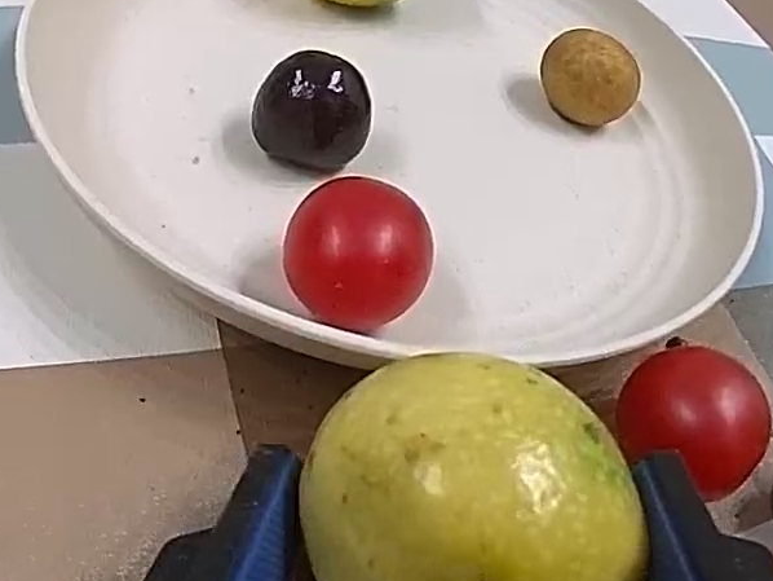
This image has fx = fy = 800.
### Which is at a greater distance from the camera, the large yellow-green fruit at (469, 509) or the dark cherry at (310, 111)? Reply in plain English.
The dark cherry sits farther back.

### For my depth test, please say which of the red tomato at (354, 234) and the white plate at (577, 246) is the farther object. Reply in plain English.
The farther one is the white plate.

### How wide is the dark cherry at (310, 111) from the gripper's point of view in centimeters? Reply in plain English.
I'd put it at 2.7 cm.

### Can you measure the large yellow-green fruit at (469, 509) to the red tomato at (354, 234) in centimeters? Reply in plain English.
About 6.3 cm.

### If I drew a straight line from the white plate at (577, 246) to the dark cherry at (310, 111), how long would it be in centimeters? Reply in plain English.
Around 7.4 cm.

